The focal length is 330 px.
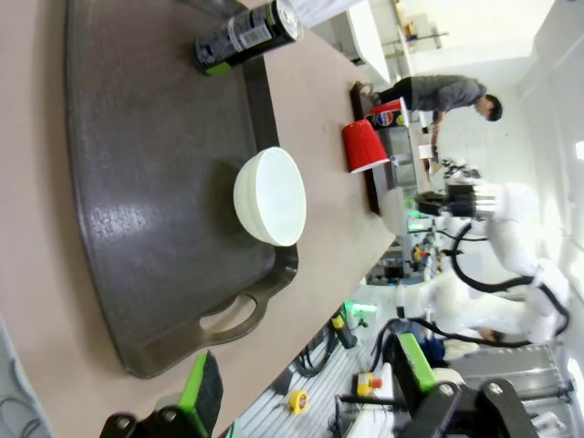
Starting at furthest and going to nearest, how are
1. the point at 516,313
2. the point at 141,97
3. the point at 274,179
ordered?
1. the point at 516,313
2. the point at 274,179
3. the point at 141,97

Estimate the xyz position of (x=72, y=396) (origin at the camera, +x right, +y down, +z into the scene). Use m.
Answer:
(-0.161, 0.126, 0.181)

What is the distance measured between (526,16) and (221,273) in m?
4.520

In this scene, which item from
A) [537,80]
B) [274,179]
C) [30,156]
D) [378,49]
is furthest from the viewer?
[537,80]

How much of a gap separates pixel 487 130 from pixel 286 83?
184.84 inches

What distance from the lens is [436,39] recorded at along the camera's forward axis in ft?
10.891

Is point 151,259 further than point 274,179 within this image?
No

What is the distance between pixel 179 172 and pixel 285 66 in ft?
1.078

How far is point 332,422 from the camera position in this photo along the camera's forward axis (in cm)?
90.0

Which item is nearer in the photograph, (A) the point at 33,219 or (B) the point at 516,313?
(A) the point at 33,219

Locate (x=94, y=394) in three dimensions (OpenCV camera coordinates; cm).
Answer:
(-15.1, 13.0, 19.8)

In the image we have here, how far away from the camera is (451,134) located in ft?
14.271

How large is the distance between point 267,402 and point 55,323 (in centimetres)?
56.1

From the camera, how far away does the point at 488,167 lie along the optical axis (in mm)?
4221

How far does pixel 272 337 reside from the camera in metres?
0.423

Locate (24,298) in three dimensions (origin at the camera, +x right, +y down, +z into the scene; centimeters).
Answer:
(-17.7, 4.9, 16.3)

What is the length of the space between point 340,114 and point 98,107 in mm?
634

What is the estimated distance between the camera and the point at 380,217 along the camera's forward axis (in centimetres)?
101.6

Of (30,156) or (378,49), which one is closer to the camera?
(30,156)

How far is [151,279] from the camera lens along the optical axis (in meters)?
0.266

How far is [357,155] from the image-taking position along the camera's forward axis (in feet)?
2.392

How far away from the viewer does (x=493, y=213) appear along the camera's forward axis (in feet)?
2.256

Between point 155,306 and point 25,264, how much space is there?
0.403 feet
